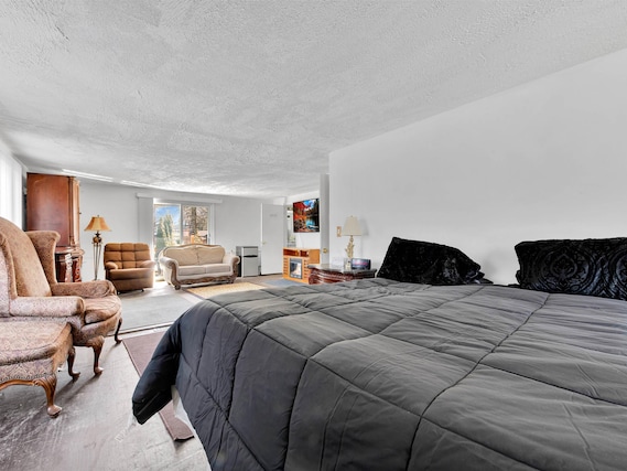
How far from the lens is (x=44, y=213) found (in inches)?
170

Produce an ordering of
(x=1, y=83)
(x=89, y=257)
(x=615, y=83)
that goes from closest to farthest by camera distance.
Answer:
(x=615, y=83), (x=1, y=83), (x=89, y=257)

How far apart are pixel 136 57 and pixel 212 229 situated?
6.42 m

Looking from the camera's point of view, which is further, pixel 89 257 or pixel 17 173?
pixel 89 257

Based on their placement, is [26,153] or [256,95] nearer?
[256,95]

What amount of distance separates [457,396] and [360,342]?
37cm

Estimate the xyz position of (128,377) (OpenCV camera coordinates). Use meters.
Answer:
(-1.41, 1.09, 2.38)

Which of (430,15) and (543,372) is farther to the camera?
(430,15)

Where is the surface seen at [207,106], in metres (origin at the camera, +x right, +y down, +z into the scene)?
(-0.92, -1.12, 2.67)

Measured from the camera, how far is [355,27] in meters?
1.65

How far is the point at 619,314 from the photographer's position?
1.23 m

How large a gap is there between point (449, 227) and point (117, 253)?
6099 millimetres

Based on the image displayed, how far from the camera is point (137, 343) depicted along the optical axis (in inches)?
122

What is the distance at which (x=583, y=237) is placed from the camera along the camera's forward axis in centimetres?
198

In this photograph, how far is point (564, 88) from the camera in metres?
2.07

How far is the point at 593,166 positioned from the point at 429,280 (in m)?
1.33

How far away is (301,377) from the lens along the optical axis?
86 centimetres

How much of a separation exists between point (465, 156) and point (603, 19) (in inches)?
46.6

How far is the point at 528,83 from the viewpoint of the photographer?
2.24 m

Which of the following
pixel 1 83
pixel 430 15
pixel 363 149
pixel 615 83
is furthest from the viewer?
pixel 363 149

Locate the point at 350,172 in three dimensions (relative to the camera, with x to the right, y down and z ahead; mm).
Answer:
(490, -808, 3855)

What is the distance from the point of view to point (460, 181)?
106 inches

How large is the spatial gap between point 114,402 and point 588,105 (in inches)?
148
